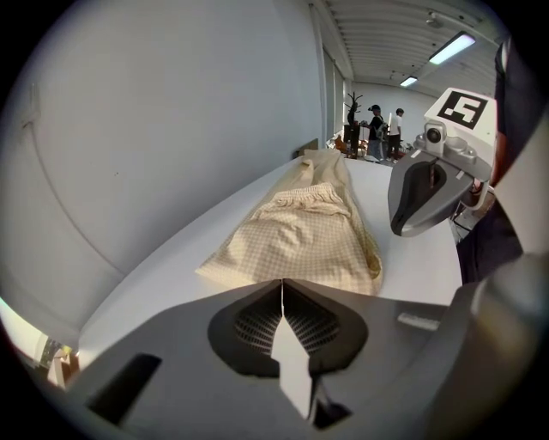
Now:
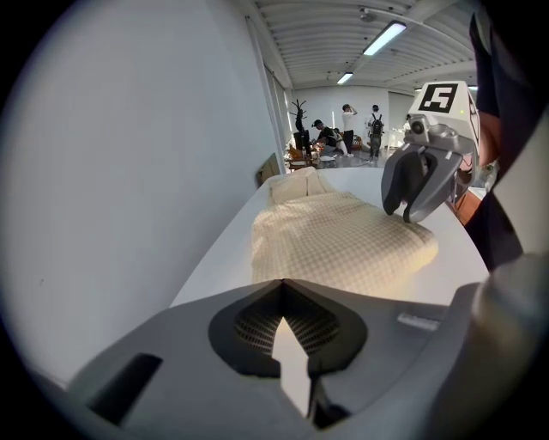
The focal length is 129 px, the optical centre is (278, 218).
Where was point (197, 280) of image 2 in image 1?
[226, 203]
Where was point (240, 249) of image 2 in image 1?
[260, 191]
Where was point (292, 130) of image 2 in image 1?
[344, 121]
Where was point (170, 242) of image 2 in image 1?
[214, 179]
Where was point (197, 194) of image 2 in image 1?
[241, 153]
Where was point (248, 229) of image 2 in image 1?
[270, 182]
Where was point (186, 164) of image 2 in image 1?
[238, 129]
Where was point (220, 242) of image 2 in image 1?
[248, 186]
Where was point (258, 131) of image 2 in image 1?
[305, 114]
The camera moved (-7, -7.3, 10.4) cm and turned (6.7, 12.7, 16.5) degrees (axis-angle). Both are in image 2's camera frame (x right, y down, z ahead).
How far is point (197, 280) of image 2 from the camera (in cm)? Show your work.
In image 1: (226, 203)
Lens distortion: too large to triangulate
Depth: about 22.3 cm
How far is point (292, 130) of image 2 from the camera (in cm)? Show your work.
In image 1: (344, 121)
Lens distortion: too large to triangulate
Depth: about 365.6 cm
